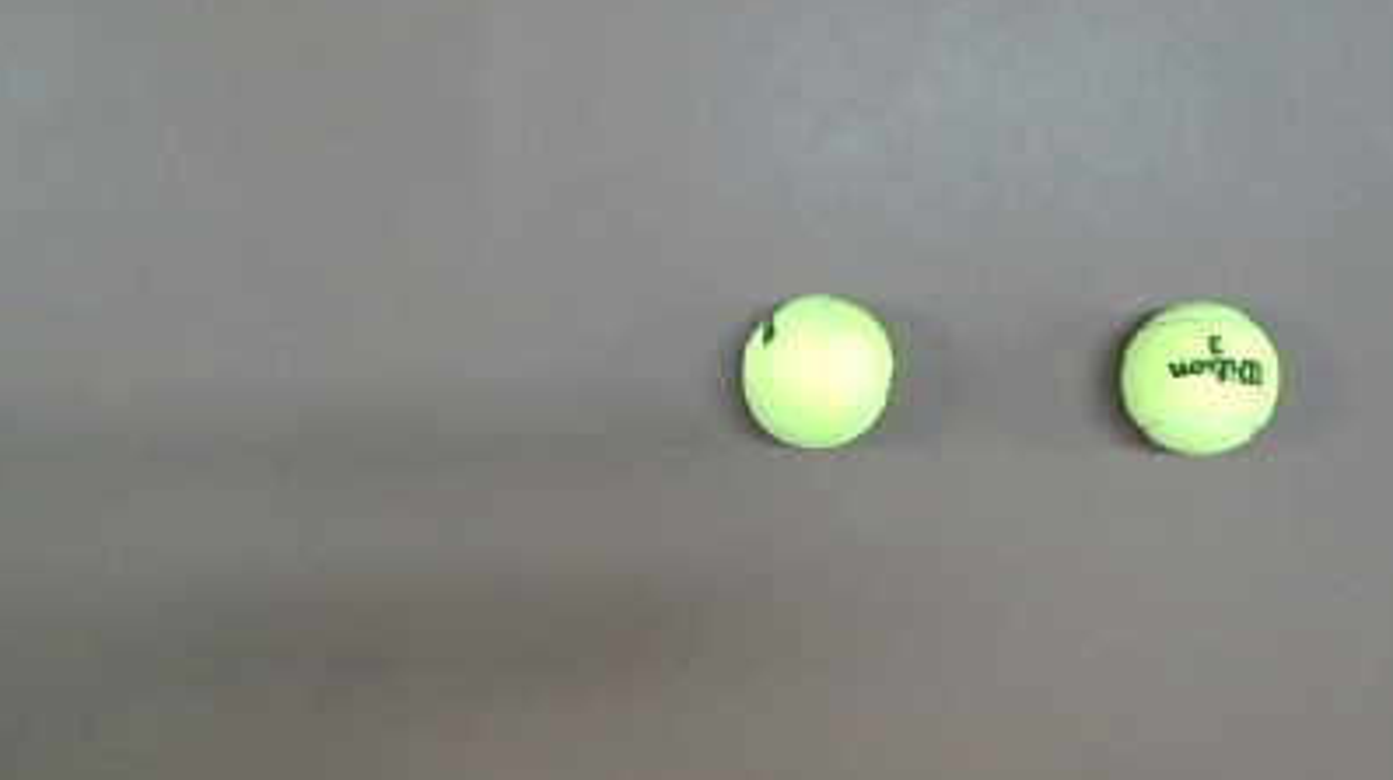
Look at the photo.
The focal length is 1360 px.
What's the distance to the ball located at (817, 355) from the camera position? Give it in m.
About 0.579 m
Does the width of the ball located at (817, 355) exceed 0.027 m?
Yes
